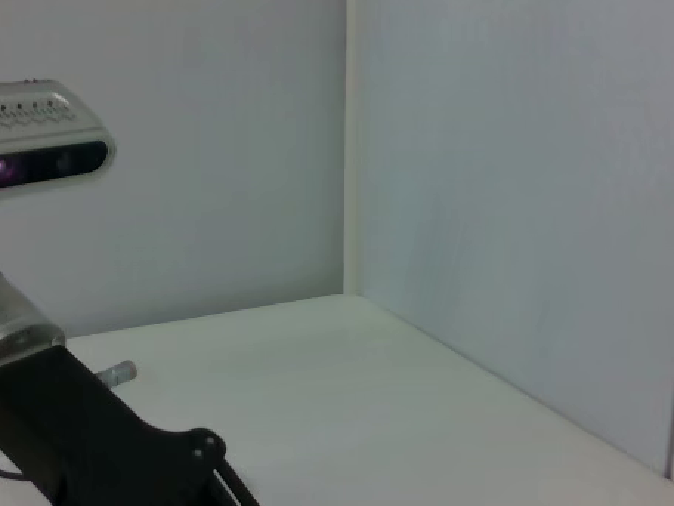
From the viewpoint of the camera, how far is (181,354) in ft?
2.405

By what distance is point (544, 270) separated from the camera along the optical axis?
0.618 meters

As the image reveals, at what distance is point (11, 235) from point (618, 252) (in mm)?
465

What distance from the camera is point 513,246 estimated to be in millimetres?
644

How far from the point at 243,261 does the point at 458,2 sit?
31.3 centimetres

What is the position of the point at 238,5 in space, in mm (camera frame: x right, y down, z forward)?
(-84, -210, 771)

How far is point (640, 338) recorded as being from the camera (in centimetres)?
54.9

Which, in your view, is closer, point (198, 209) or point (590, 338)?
point (590, 338)

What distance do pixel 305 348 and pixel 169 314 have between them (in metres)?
0.148

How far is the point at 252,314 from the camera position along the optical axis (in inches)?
32.72

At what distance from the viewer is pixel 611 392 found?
1.893 ft

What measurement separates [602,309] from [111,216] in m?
0.408

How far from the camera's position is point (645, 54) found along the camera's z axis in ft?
1.702

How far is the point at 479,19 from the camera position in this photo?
645 millimetres

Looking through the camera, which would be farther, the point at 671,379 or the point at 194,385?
the point at 194,385

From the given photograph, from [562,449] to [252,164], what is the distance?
1.246ft

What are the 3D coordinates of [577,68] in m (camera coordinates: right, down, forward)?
(0.148, -0.113, 0.567)

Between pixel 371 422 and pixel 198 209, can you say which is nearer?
pixel 371 422

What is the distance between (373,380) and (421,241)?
0.424ft

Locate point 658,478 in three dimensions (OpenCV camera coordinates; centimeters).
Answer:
(20.0, 14.1, 56.4)

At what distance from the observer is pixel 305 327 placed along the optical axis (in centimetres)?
79.9
